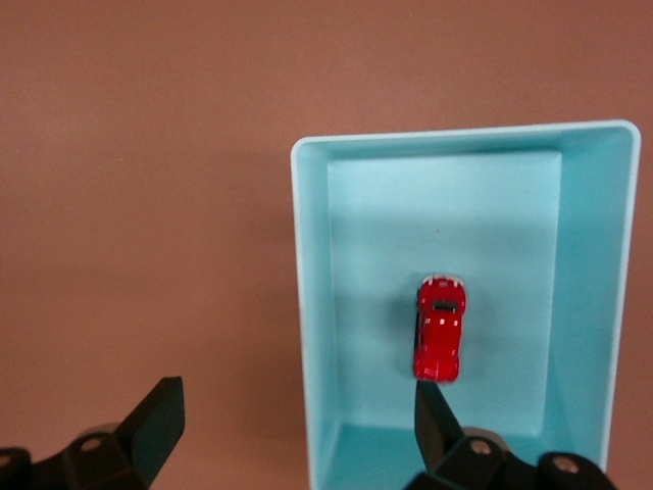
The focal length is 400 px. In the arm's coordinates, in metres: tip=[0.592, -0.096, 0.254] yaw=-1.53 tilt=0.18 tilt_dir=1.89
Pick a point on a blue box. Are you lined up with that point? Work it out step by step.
Blue box: pixel (311, 306)
Spot straight below the gripper: (357, 264)
Error right in the picture ≈ -0.033 m
Error up in the picture ≈ -0.022 m
Picture right, in the arm's axes = (cos(yaw), sin(yaw)) = (cos(-1.53), sin(-1.53)) = (0.041, -0.999)
Picture up, in the arm's axes = (-sin(yaw), cos(yaw)) = (0.999, 0.041)
Move = error right · picture right + error up · picture up = -0.033 · (0.041, -0.999) + (-0.022) · (0.999, 0.041) = (-0.023, 0.032) m
Goal = tip + move = (0.592, -0.096) + (-0.023, 0.032) = (0.569, -0.064) m
Distance to move = √((-0.023)² + 0.032²) = 0.039 m
Lined up (within 0.02 m)? 0.039 ≥ 0.02, so no
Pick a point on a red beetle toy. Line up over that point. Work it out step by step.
Red beetle toy: pixel (441, 341)
Spot straight below the gripper: (357, 264)
Error right in the picture ≈ 0.081 m
Error up in the picture ≈ -0.063 m
Picture right, in the arm's axes = (cos(yaw), sin(yaw)) = (cos(-1.53), sin(-1.53)) = (0.041, -0.999)
Picture up, in the arm's axes = (-sin(yaw), cos(yaw)) = (0.999, 0.041)
Move = error right · picture right + error up · picture up = 0.081 · (0.041, -0.999) + (-0.063) · (0.999, 0.041) = (-0.060, -0.084) m
Goal = tip + move = (0.592, -0.096) + (-0.060, -0.084) = (0.532, -0.180) m
Distance to move = √((-0.060)² + (-0.084)²) = 0.103 m
Lined up before the move (within 0.02 m)? 0.103 ≥ 0.02, so no
